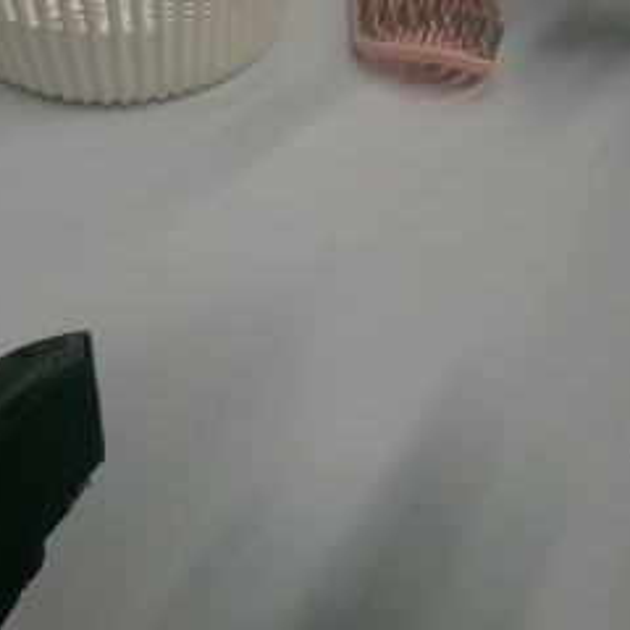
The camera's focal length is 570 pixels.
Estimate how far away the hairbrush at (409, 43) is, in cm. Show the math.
Actual size ≈ 7.4 cm
Endpoints: (353, 43), (497, 43)
Apparent size = 497 - 353 = 144 px
Depth = focal length · actual size / apparent size = 570 · 7.4 / 144 = 29.3 cm
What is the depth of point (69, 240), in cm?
18.3
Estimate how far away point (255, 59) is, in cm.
25.6
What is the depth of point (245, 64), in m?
0.249
